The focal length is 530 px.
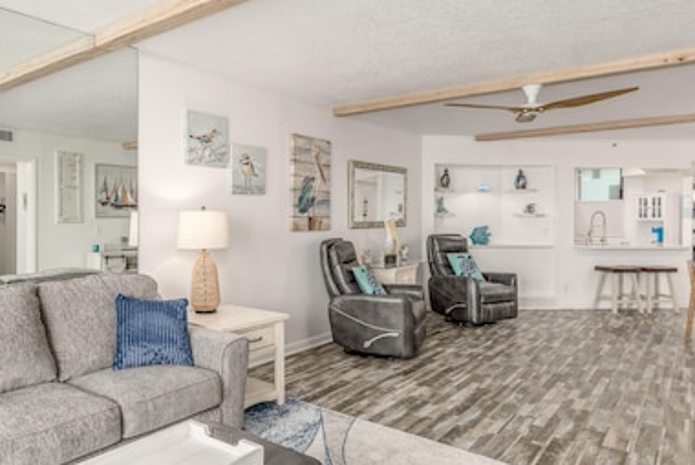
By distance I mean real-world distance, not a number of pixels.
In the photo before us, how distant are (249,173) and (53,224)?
181 cm

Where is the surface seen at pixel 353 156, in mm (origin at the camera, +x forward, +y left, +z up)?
(6019, -32, 840)

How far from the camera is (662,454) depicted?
302 cm

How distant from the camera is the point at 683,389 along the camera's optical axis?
4.24m

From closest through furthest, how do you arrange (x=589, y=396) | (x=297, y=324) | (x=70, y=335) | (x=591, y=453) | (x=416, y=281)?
1. (x=70, y=335)
2. (x=591, y=453)
3. (x=589, y=396)
4. (x=297, y=324)
5. (x=416, y=281)

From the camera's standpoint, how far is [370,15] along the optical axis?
10.3 feet

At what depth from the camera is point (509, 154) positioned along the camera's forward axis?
7853 millimetres

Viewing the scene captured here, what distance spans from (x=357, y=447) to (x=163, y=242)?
1.95 m

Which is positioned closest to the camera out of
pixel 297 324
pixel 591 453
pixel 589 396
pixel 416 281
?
pixel 591 453

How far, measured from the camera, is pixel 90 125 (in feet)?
10.9

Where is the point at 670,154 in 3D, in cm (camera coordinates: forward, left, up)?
(807, -439, 106)

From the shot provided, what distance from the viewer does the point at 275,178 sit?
482cm

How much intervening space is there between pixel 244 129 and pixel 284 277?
1.41 meters

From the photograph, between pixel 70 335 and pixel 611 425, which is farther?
pixel 611 425

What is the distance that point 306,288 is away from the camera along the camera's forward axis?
17.2 feet

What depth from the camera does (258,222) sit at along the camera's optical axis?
4638 mm

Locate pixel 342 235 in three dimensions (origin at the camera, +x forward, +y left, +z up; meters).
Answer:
(5.80, 0.08, -0.04)

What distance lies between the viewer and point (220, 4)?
266cm

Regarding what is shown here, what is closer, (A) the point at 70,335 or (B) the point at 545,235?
(A) the point at 70,335

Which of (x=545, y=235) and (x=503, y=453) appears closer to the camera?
(x=503, y=453)

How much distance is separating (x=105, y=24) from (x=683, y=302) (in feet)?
26.6

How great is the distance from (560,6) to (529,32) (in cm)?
39

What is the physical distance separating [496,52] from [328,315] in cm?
279
